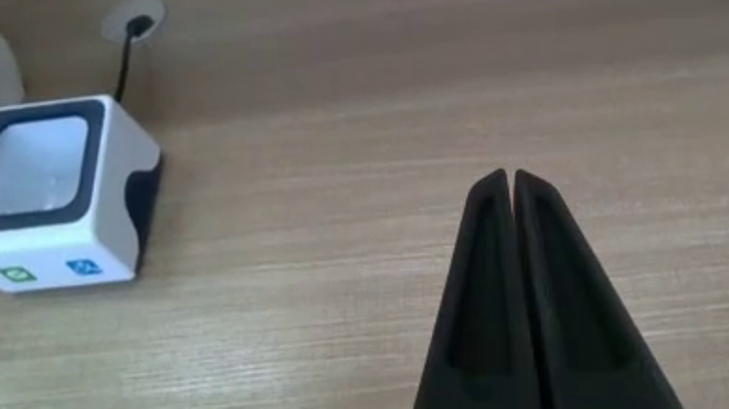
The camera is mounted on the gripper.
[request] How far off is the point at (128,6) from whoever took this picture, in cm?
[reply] 56.8 cm
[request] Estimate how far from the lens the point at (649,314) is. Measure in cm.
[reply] 34.1 cm
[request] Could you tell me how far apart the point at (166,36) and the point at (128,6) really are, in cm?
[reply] 5.9 cm
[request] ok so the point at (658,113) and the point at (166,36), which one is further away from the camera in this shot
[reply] The point at (166,36)
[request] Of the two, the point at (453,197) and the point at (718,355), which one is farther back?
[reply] The point at (453,197)
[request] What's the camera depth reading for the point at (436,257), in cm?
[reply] 38.9 cm
